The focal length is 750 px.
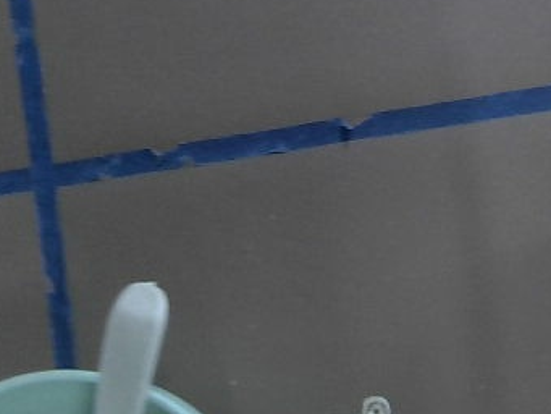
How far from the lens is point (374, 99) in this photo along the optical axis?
0.980ft

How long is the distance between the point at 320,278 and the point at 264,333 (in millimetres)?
32

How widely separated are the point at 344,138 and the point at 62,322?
5.49 inches

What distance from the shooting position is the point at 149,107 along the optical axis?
1.023ft

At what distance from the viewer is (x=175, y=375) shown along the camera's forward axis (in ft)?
1.01

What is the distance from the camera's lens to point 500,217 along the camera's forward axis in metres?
0.29

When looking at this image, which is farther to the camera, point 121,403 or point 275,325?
point 275,325

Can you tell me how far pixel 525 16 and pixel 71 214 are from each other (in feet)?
0.66

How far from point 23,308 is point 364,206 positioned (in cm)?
14.8

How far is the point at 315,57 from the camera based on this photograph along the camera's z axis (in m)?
0.30

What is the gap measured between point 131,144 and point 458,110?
5.29 inches

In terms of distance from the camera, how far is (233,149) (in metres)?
0.31

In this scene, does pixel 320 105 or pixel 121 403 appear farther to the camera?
pixel 320 105

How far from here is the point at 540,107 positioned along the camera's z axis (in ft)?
0.95

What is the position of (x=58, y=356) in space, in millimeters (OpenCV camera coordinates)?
(-89, 62, 314)

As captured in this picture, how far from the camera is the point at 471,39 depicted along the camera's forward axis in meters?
0.29

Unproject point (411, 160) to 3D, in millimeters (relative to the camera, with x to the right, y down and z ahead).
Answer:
(54, -18, 296)

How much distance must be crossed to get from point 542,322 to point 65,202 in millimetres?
198

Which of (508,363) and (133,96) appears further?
(133,96)

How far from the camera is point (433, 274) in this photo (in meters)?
0.29

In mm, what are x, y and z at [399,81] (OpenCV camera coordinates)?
(50, -50, 297)
